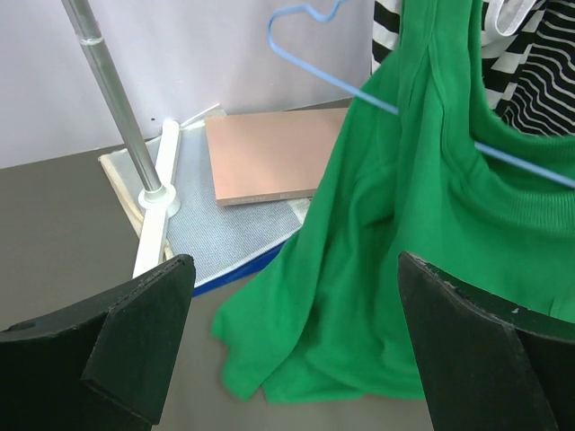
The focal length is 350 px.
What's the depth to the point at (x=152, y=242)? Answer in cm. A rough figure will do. 48 cm
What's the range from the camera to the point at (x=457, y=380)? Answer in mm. 93 mm
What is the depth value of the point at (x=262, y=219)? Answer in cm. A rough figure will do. 52 cm
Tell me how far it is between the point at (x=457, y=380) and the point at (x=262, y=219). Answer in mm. 440 mm
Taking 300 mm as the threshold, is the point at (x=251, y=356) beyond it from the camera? yes
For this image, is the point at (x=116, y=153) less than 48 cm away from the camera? no
